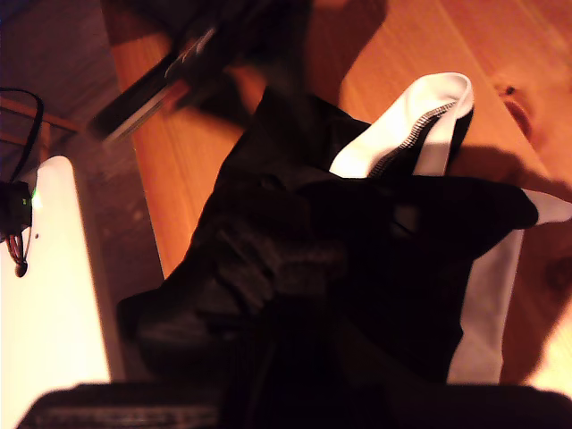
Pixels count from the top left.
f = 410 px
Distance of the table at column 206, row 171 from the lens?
15.3 inches.
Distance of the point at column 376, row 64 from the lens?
13.7 inches.
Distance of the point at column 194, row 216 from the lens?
15.1 inches.
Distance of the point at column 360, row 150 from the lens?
12.4 inches.
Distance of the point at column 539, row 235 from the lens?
10.9 inches.
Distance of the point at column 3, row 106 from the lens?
52.4 inches.
